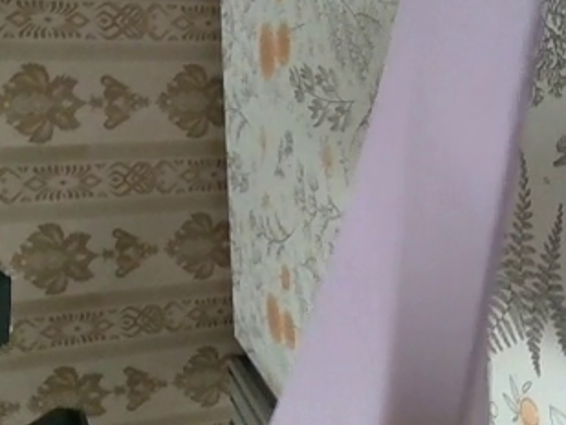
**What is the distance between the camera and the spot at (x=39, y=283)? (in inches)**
Somewhere near 27.3 inches.

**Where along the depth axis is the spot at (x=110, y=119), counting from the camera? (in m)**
The spot at (x=110, y=119) sits about 0.681 metres away.

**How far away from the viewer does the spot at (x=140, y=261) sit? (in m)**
0.715 metres, roughly.

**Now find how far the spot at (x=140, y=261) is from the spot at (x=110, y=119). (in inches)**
Approximately 5.4 inches.

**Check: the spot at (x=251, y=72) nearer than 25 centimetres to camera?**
no

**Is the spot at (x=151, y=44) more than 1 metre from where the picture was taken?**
no

